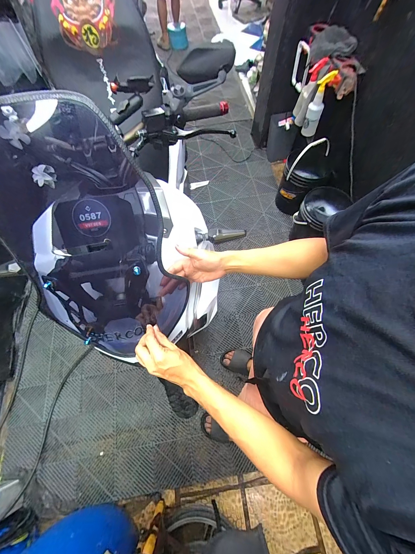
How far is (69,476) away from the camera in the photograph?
3.648ft

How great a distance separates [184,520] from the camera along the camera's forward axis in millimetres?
988

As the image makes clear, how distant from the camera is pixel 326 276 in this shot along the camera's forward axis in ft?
0.915

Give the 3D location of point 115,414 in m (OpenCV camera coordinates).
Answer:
(-0.509, 0.759, 1.223)

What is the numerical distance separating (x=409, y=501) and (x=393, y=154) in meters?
1.532

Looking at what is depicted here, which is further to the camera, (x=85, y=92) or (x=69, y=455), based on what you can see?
(x=69, y=455)

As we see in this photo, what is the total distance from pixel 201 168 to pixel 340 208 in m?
1.143

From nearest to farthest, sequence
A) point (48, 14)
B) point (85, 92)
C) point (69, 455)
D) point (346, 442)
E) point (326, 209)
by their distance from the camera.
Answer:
point (346, 442), point (48, 14), point (85, 92), point (69, 455), point (326, 209)

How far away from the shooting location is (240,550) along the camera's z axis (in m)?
0.399

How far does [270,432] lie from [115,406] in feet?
3.833

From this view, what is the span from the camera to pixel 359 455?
0.614 ft

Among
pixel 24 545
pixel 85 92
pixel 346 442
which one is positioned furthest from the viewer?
pixel 24 545

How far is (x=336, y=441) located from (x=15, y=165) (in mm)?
809

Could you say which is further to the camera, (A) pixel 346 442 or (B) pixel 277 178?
(B) pixel 277 178

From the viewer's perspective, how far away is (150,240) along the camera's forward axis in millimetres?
559

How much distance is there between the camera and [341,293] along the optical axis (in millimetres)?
243

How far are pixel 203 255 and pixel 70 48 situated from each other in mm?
804

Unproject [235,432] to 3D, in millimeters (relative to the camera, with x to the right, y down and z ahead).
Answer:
(48, 261, 374)

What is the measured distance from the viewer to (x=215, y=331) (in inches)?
54.41

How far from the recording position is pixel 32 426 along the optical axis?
3.971 ft

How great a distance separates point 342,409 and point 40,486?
1.574m

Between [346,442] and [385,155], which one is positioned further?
[385,155]

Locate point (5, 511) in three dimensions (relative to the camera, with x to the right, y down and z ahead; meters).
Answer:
(-0.881, 1.021, 0.967)
